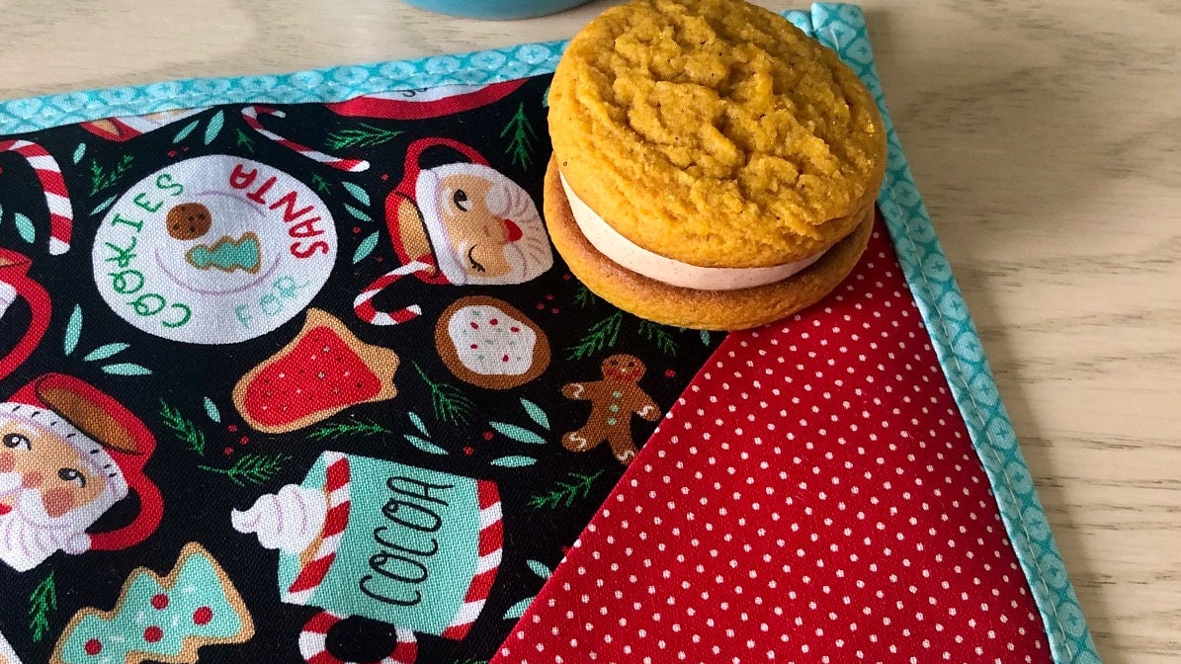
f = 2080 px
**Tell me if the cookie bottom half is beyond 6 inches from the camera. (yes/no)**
yes

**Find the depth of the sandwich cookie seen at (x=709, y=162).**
Judging by eye, the sandwich cookie seen at (x=709, y=162) is 12.5 inches from the camera.

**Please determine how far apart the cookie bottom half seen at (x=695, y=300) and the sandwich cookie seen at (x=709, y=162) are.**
The direct distance between the cookie bottom half seen at (x=695, y=300) and the sandwich cookie seen at (x=709, y=162) works out to 1.0 inches.

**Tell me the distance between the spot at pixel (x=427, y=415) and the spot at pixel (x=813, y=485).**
A string stretched from the spot at pixel (x=427, y=415) to the spot at pixel (x=813, y=485) would measure 2.5 inches.

